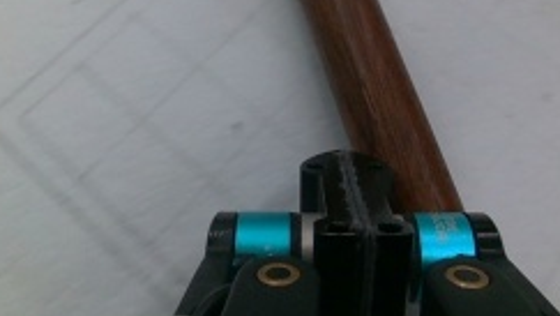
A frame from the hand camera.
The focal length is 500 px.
Camera distance of point (137, 5)?
1) 329mm 2) 212mm 3) 137mm 4) 88mm
=> 3)
Camera distance of point (323, 8)?
1) 69mm 2) 105mm
=> 2)
Camera distance of point (146, 100)?
1) 126mm 2) 276mm 3) 26mm 4) 57mm
=> 1)
Camera distance of point (330, 5)?
1) 71mm 2) 104mm
=> 2)
Camera distance of point (28, 24)?
1) 400mm 2) 279mm 3) 195mm 4) 136mm
=> 4)
Camera distance of point (38, 197)?
1) 59mm 2) 118mm 3) 30mm
=> 2)
From point (146, 100), how far is point (323, 8)?
1) 22mm 2) 50mm 3) 33mm
=> 2)
From this vantage point, how far off is point (42, 208)?
1) 27mm 2) 56mm 3) 117mm
=> 3)
